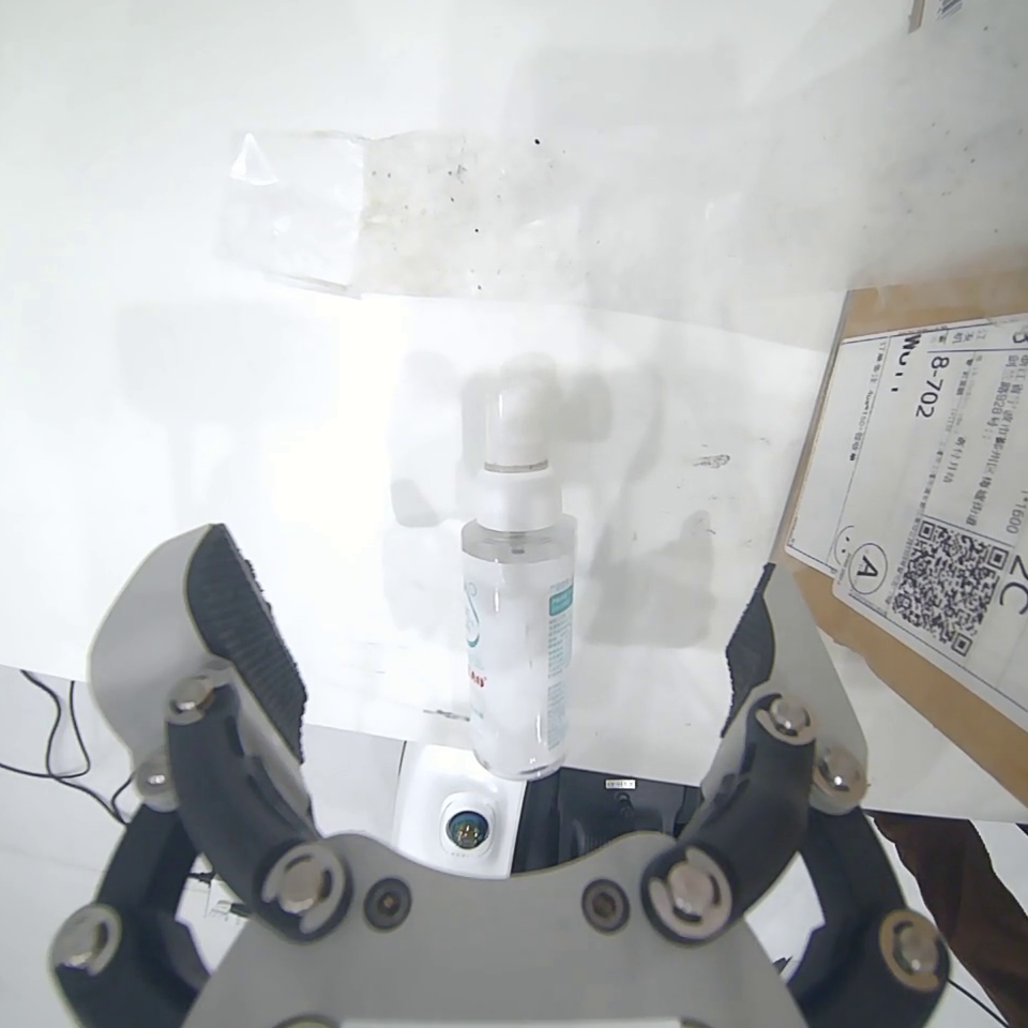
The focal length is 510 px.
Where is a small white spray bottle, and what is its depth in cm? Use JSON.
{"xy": [522, 540], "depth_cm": 16.8}
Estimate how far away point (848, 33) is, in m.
0.141
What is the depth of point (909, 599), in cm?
12.9
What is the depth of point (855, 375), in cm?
16.0
